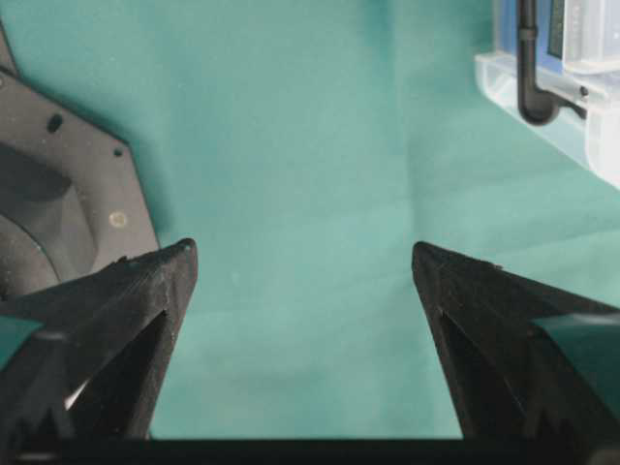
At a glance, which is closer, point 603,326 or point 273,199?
point 603,326

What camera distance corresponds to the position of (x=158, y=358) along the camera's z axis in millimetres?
138

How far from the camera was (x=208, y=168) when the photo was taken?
1.356ft

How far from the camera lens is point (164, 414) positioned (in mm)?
505

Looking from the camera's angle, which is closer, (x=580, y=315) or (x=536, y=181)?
(x=580, y=315)

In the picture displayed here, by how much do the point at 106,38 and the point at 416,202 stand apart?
23.4 centimetres

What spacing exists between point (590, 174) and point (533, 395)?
1.328 ft

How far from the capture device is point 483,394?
128 millimetres

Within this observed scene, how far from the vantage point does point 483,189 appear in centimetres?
44.6

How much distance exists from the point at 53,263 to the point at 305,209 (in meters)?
0.169

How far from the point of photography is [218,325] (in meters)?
0.471

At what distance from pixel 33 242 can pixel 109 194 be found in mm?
64

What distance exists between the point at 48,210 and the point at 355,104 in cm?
20.9

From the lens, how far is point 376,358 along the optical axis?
0.503 m

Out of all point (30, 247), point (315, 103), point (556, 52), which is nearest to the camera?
point (556, 52)

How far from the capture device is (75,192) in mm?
402

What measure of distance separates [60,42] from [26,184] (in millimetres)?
93

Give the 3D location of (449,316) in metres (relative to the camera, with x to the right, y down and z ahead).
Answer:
(0.033, 0.020, 0.137)

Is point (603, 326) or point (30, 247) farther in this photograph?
point (30, 247)

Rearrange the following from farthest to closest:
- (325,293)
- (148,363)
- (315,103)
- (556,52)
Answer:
(325,293), (315,103), (556,52), (148,363)

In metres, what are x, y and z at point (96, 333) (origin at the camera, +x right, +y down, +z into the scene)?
(-0.034, 0.018, 0.104)

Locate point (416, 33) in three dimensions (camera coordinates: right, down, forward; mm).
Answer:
(74, -123, 391)

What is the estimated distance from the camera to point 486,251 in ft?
1.539
